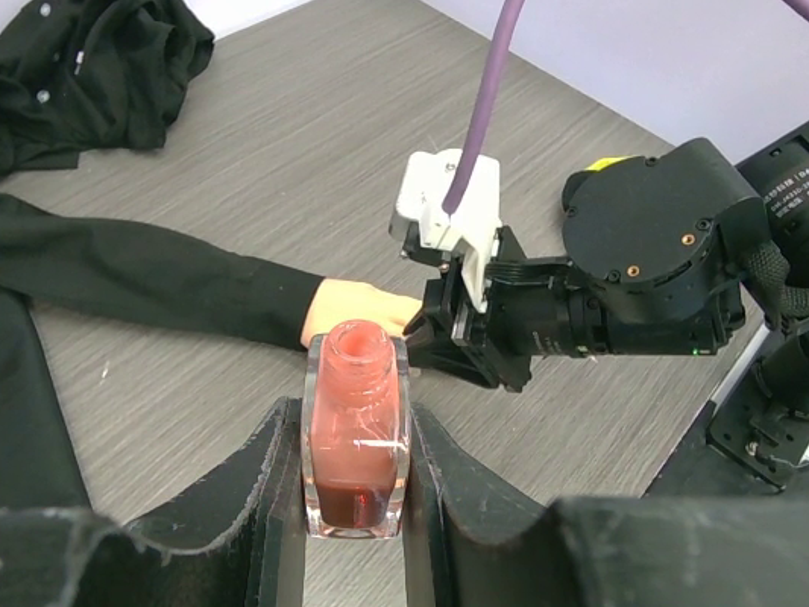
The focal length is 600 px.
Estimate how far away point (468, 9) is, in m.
0.850
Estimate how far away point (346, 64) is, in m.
0.750
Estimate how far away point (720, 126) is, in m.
0.705
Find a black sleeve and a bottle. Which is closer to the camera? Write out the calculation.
Black sleeve: at (23, 108), depth ~ 57.1 cm
Bottle: at (357, 381), depth ~ 10.6 cm
Comparison: 10.6 < 57.1
Answer: bottle
